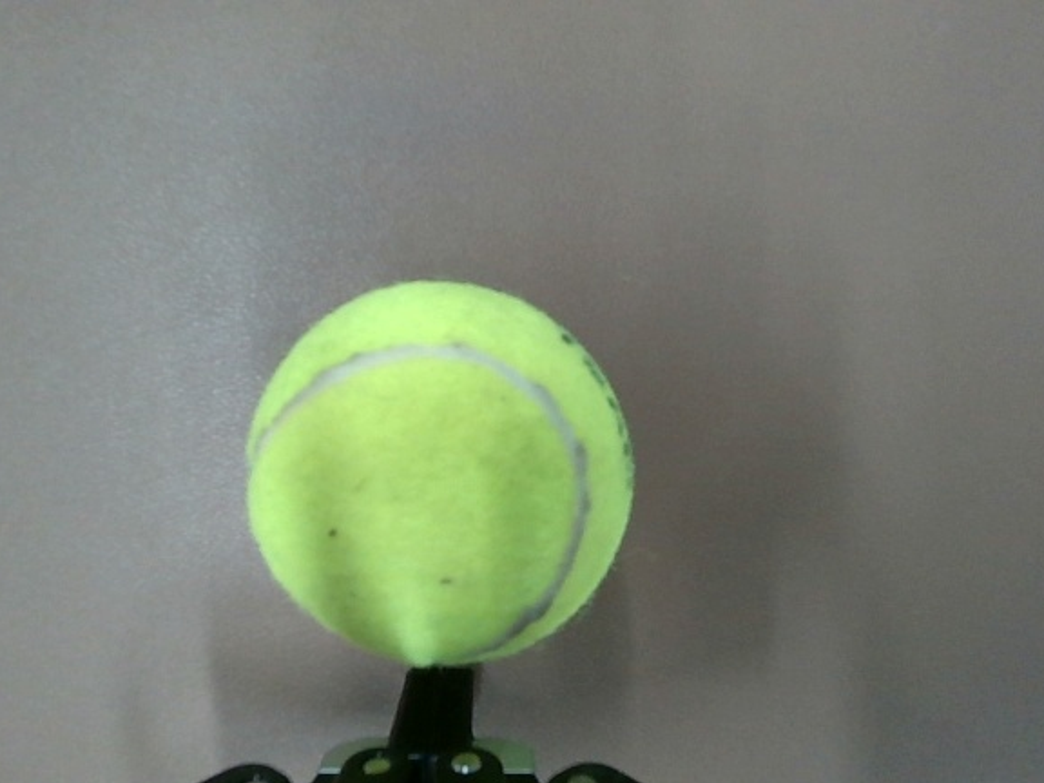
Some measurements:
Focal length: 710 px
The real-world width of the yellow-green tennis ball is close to 6.0 centimeters.
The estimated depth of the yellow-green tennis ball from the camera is 10.0 centimeters.
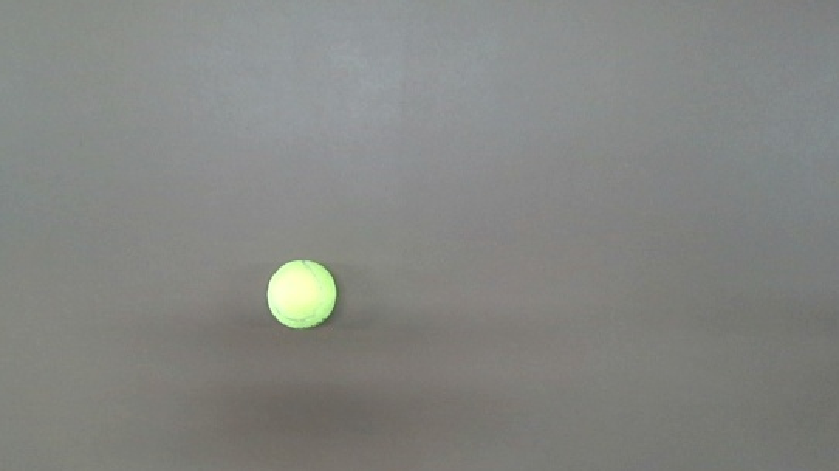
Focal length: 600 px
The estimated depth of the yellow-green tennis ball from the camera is 56.1 centimeters.
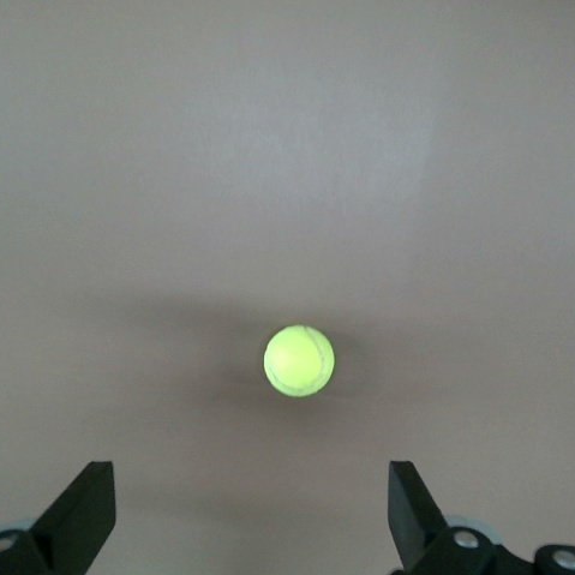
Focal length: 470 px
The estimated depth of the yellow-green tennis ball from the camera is 42.2 centimeters.
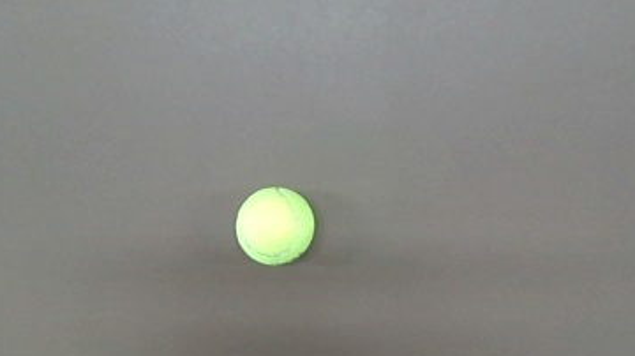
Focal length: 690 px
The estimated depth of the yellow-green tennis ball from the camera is 56.3 centimeters.
